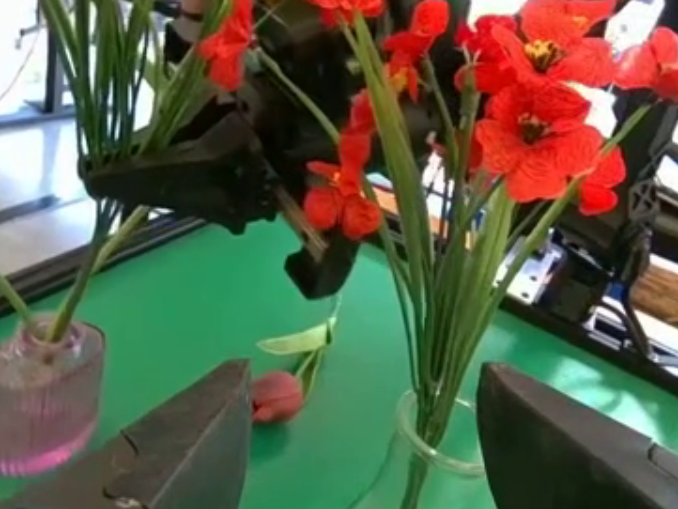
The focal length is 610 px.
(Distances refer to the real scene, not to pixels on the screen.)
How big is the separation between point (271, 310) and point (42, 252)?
1807 millimetres

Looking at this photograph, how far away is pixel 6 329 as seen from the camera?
0.409 m

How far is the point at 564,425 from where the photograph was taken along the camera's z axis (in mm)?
78

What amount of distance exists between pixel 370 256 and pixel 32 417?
1.453ft

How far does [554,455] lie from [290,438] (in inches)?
13.91

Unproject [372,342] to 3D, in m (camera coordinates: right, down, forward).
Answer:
(0.029, 0.079, 0.543)

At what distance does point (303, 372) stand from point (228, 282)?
0.137 metres

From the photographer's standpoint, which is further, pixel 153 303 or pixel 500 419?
pixel 153 303

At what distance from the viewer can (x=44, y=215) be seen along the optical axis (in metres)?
2.264

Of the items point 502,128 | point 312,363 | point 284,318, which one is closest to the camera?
point 502,128

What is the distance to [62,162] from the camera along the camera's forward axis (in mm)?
2675

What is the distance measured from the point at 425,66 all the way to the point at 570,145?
0.063 m

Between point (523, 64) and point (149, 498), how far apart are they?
0.536 ft

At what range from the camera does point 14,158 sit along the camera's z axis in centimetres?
257.2

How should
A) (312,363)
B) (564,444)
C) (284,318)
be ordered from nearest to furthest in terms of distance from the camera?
(564,444), (312,363), (284,318)

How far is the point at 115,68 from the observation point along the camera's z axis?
0.244 m

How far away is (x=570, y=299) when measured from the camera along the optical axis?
660mm

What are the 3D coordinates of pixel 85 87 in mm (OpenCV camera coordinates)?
(-105, -69, 248)

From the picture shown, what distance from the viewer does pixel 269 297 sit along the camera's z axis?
55.4 cm

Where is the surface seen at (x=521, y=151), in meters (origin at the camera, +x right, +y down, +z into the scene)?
(0.054, -0.031, 0.188)

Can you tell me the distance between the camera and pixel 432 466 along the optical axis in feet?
0.761

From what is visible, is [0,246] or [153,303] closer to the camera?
[153,303]

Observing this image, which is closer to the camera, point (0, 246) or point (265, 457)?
point (265, 457)
